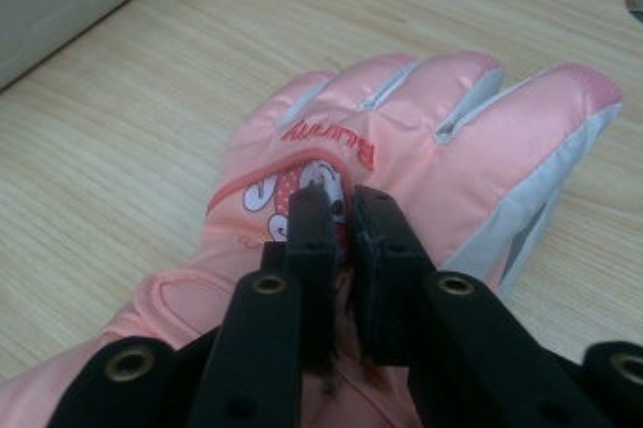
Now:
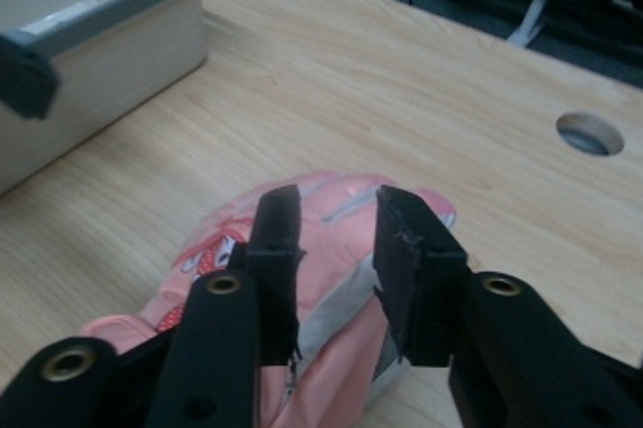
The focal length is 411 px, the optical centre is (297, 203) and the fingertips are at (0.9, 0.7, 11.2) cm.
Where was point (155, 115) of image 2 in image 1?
[138, 21]
